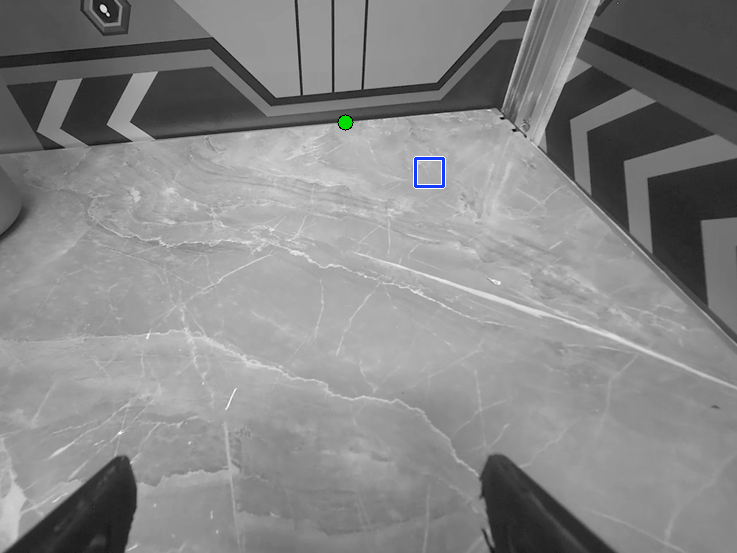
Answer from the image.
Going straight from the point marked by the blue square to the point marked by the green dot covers 125 millimeters.
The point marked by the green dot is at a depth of 394 millimeters.
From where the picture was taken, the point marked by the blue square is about 334 millimeters away.
